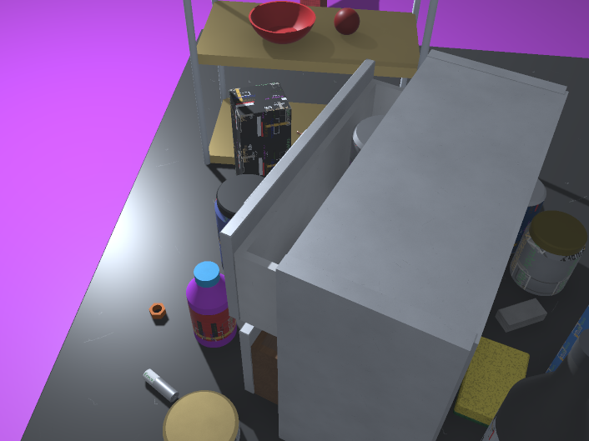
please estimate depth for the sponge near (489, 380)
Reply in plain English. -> The camera's distance to the sponge near (489, 380) comes out to 28.1 inches.
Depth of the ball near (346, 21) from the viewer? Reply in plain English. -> The z-distance from the camera to the ball near (346, 21) is 34.8 inches.
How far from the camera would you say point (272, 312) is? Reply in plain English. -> The distance between the lens and point (272, 312) is 22.2 inches.
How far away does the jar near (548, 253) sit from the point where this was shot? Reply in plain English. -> The jar near (548, 253) has a depth from the camera of 30.5 inches.
